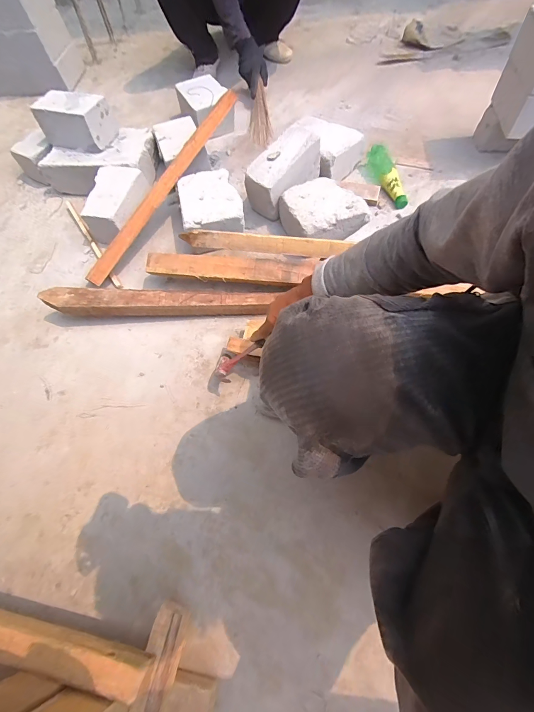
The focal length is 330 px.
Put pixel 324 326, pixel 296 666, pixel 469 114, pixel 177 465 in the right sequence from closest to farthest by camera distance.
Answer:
pixel 324 326 → pixel 296 666 → pixel 177 465 → pixel 469 114

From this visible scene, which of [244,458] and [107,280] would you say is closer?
[244,458]

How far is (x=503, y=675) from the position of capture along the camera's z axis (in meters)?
0.191

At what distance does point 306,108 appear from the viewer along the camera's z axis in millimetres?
1251

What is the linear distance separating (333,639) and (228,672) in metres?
0.163

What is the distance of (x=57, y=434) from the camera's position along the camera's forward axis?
2.270 ft

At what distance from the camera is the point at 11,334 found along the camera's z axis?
829mm

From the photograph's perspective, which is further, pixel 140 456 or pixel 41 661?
pixel 140 456

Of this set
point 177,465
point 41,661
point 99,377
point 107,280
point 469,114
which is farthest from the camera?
point 469,114

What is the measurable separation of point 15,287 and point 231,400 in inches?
27.93

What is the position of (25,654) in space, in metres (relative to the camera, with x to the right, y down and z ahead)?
(-0.282, 0.349, 0.388)

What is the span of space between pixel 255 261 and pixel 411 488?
56.7 cm

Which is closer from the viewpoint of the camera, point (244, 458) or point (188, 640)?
point (188, 640)

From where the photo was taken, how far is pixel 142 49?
1626 mm

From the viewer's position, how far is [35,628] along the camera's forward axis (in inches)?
16.55

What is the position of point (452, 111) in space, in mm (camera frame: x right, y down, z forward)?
(680, -894, 1212)

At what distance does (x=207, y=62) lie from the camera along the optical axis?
4.537 feet

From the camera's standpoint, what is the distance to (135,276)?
88.4 cm

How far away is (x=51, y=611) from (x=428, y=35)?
2.217m

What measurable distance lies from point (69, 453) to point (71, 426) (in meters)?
0.057

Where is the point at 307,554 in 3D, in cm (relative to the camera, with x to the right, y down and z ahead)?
(6.8, 33.6, 56.0)

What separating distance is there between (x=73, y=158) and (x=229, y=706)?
132.6cm

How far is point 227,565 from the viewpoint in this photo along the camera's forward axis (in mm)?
563
